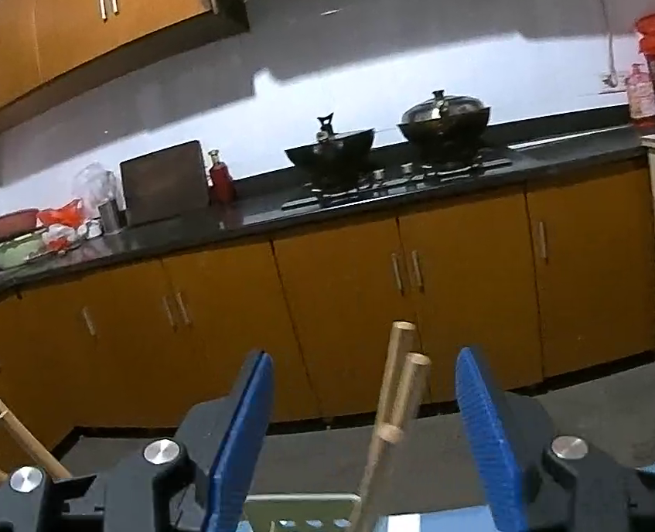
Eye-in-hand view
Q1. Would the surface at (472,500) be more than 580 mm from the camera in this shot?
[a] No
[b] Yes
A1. b

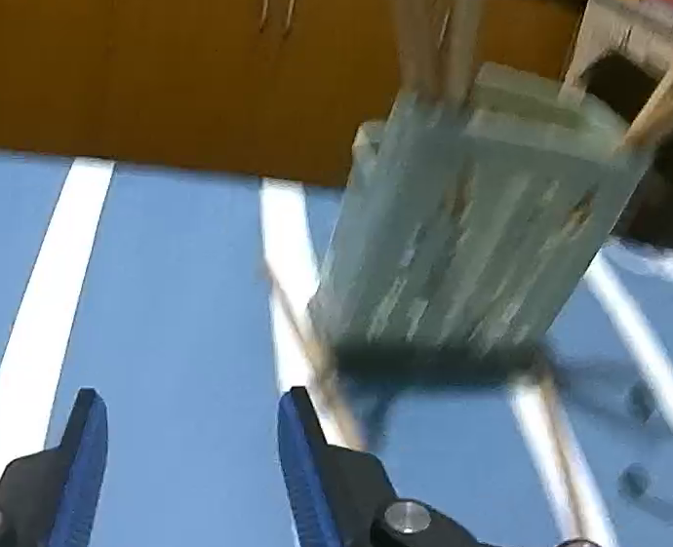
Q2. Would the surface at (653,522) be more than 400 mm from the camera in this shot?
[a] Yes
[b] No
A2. b

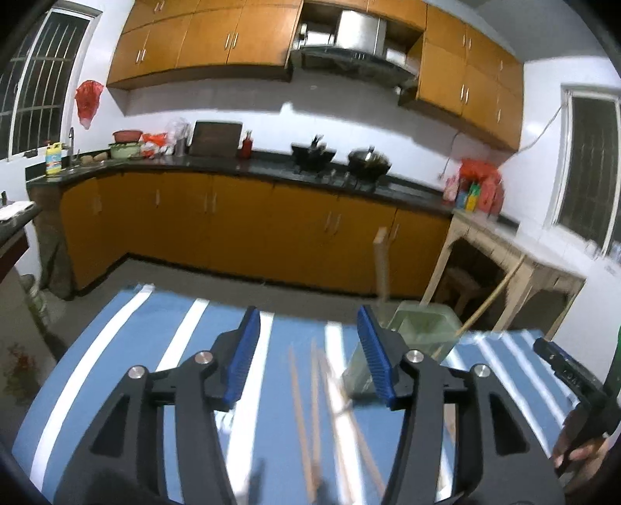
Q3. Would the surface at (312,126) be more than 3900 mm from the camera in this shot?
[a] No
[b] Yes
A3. a

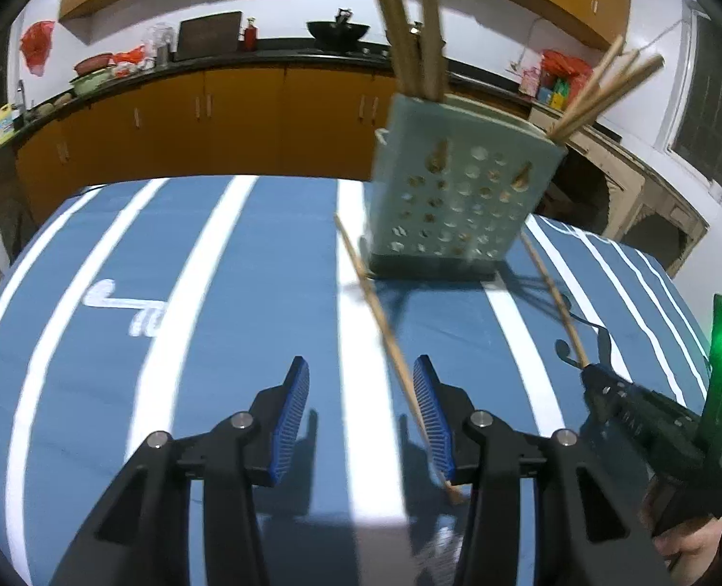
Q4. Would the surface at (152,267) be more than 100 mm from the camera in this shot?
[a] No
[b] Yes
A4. b

